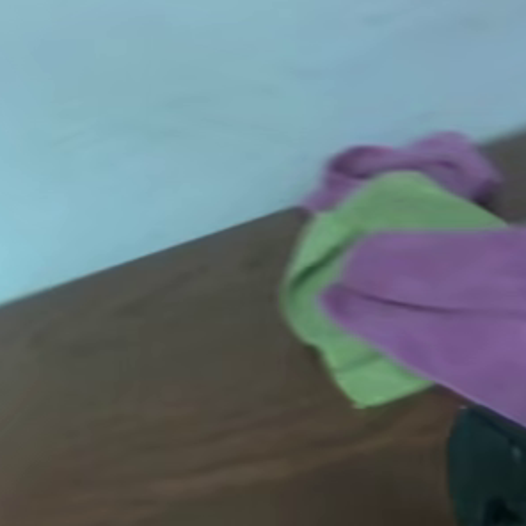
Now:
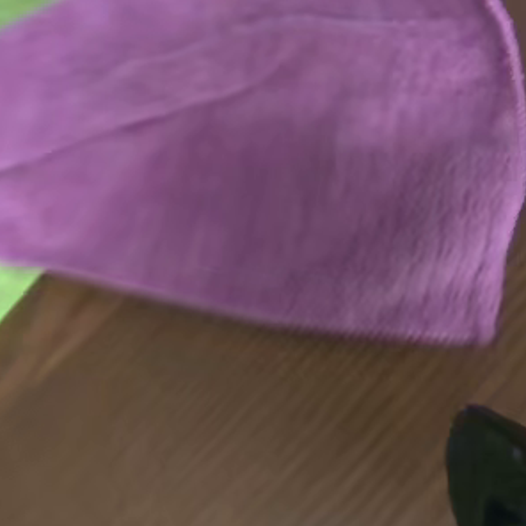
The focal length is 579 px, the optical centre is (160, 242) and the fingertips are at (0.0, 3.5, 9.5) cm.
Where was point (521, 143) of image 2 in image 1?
out of view
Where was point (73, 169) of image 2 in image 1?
[480, 328]
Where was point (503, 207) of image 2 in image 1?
out of view
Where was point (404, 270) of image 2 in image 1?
out of view
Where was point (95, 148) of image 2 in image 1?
[505, 321]
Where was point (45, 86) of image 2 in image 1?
[486, 270]
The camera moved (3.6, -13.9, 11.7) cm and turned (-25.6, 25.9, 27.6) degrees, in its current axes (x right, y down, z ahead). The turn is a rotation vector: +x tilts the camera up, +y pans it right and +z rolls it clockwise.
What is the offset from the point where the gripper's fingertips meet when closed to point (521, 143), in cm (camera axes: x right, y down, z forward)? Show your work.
Same point in image 1: out of view, so can't triangulate
Depth ≈ 20.5 cm
Right of the camera ≈ 12.9 cm
Down from the camera ≈ -3.6 cm
Offset = (right, down, depth) - fingertips = (12.9, -3.6, 20.5) - (0.0, 3.5, 9.5) = (12.9, -7.1, 11.0) cm
Between the fingers? no
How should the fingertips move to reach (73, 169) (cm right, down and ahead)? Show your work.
Same point in image 1: (480, 328)
Lens distortion: small
With the camera's turn undone = (480, 328) rotated by (25.6, -25.9, -27.6) degrees = (149, -18)
Shift in y = -18 - 169 = -187 px
Pixels from centre = -18 - 242 = -260 px
Depth = (focal length · move down - pixels from centre · move ahead) / shift = (579 · (-13.9) - (-260) · 11.7) / (-187) = (-8048.1 - (-3042)) / (-187) = -5006.1 / (-187) = 26.8 cm
Right of the camera = (x - centre x) · depth / focal length = (73 - 160) · 26.8 / 579 = -4.0 cm
Down from the camera = (y - centre y) · depth / focal length = (169 - 242) · 26.8 / 579 = -3.4 cm
Offset = (right, down, depth) - fingertips = (-4.0, -3.4, 26.8) - (0.0, 3.5, 9.5) = (-4.0, -6.9, 17.3) cm
Between the fingers? no
